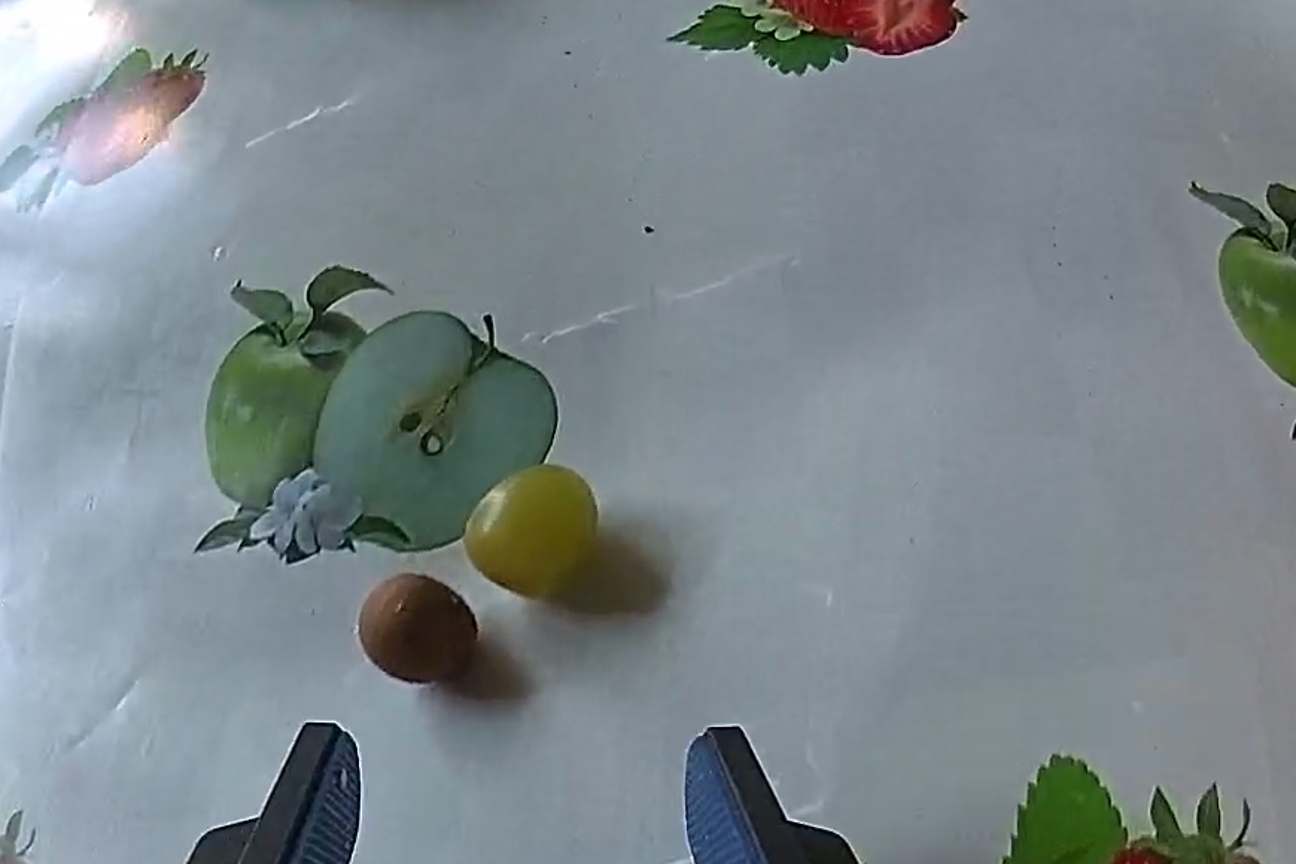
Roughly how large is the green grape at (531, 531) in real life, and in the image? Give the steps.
True size ≈ 2.6 cm
Edges: (491, 579), (580, 475)
Size in the image = √((580 - 491)² + (579 - 475)²) = 137 px
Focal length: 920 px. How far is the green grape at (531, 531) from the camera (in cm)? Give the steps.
Distance from the camera = focal length × true size / size in the image = 920 × 2.6 / 137 = 17.5 cm
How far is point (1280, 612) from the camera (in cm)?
12.7
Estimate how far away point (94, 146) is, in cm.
28.4
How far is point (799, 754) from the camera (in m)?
0.150
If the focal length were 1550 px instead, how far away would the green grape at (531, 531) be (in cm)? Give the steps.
Distance from the camera = focal length × true size / size in the image = 1550 × 2.6 / 137 = 29.4 cm
